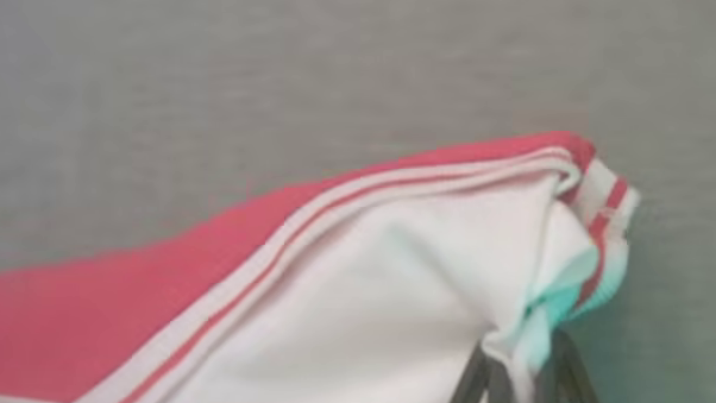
I'd like to know how much farther point (407, 45) is than point (619, 314) from where the camera is. Reply in plain English. Point (407, 45) is more remote from the camera than point (619, 314) by 7.2 cm.
I'd like to know how much farther point (138, 89) is than point (137, 257) from where the camera is. Reply in plain English. Point (138, 89) is more remote from the camera than point (137, 257) by 4.8 cm.
I'd like to know how much farther point (16, 61) is than point (368, 70) from where the camera is. Reply in plain English. Point (16, 61) is more remote from the camera than point (368, 70) by 5.0 cm.
Along the viewing direction, how far away is point (296, 113)? Reply in plain English. The camera depth at point (296, 113) is 21.9 cm.
Find the real distance, not the image one, between point (296, 113) and point (368, 70). Reply in plain English. The 3D distance between point (296, 113) and point (368, 70) comes to 2.9 cm.
How much is the distance from point (138, 89) to point (619, 314)? Reply in plain English. The distance separating point (138, 89) and point (619, 314) is roughly 18.7 cm.
